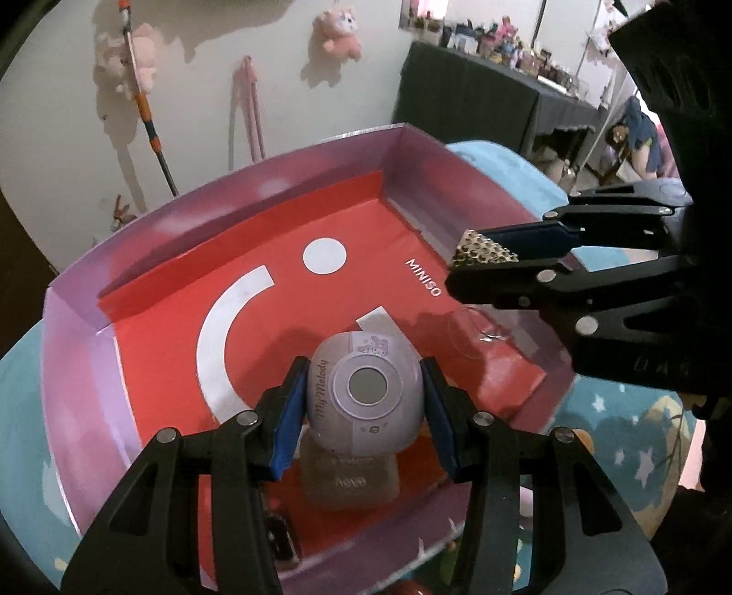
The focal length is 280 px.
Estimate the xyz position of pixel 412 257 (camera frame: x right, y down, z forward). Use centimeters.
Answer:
(3.7, -2.6, 21.4)

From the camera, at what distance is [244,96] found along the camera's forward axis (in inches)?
31.20

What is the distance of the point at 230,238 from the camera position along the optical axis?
0.185m

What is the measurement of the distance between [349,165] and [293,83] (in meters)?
1.004

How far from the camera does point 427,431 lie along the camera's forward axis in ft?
0.472

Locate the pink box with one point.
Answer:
(78, 366)

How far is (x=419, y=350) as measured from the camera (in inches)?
6.91

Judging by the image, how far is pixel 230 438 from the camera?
0.064 metres

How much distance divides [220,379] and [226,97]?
3.438 ft

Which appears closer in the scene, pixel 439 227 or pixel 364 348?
pixel 364 348

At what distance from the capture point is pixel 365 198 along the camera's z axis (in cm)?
23.5

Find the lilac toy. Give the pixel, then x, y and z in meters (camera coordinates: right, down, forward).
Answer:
(364, 389), at (0.000, 0.035, 0.098)

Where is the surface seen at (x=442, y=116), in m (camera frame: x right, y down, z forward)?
(0.359, -0.800, 1.067)

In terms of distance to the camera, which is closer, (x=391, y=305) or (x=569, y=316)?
(x=569, y=316)

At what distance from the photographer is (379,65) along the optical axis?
983 millimetres

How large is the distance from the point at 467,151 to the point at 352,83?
1010mm

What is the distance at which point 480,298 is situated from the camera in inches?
4.48

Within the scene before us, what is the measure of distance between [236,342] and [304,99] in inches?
45.32

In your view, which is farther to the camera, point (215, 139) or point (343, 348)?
point (215, 139)

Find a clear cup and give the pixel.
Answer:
(476,332)
